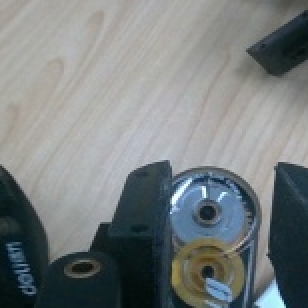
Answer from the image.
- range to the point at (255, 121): 238 mm
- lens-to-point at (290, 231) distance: 87 mm
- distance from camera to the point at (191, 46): 276 mm
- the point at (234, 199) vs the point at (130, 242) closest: The point at (130, 242)
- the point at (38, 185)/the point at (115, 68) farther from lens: The point at (115, 68)
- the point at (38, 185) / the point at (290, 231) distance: 162 mm
